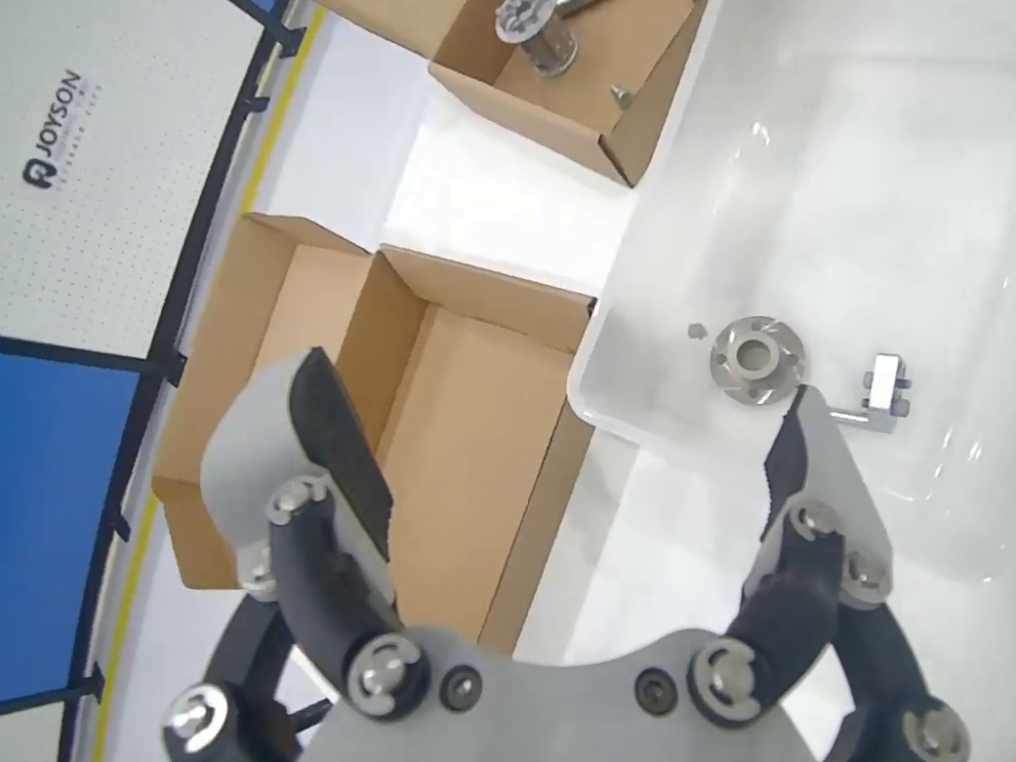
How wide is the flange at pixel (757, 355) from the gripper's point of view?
approximately 5.4 cm
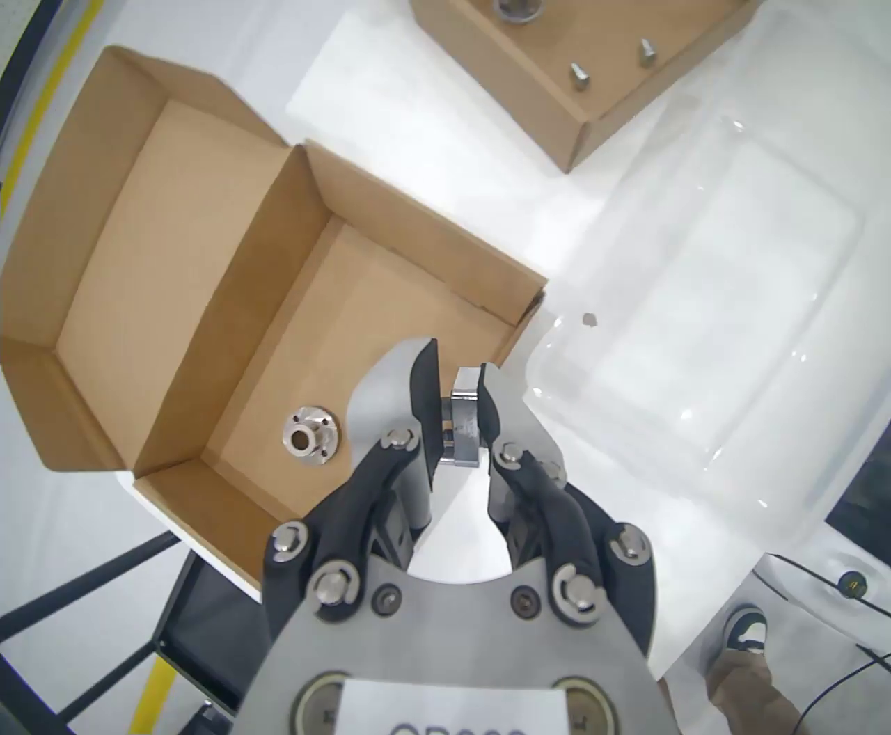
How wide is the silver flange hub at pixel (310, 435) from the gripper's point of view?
approximately 5.5 cm
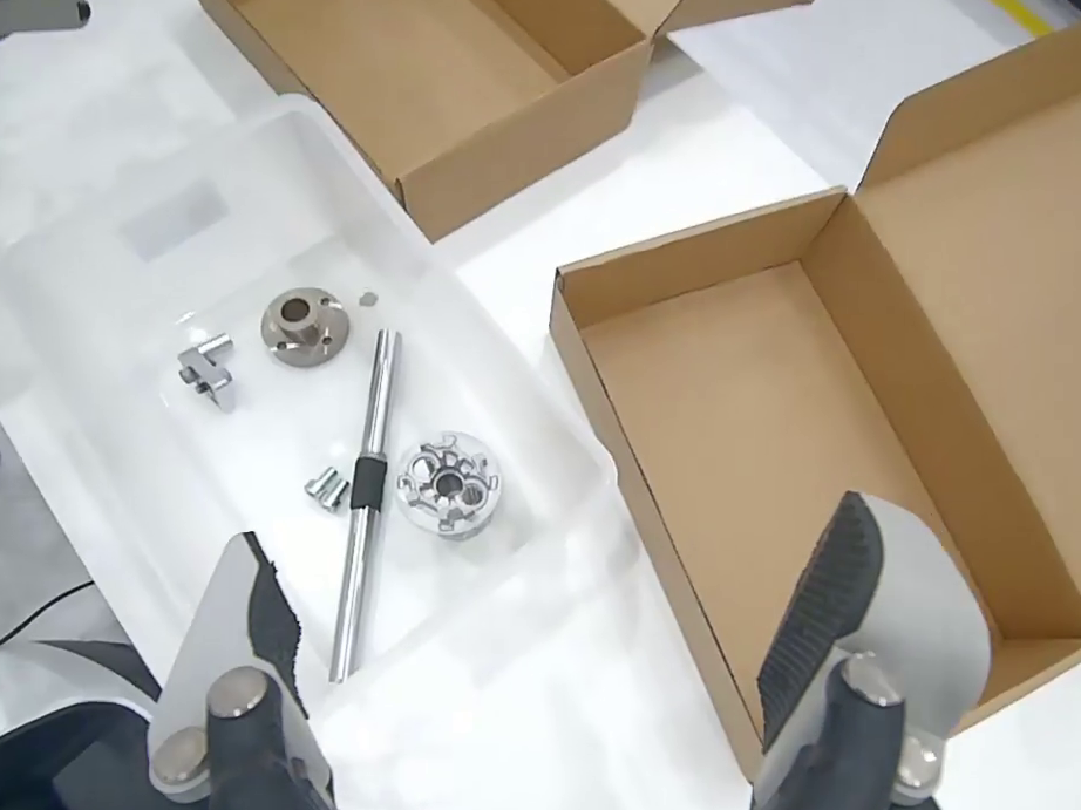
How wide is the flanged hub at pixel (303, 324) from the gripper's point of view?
approximately 5.2 cm
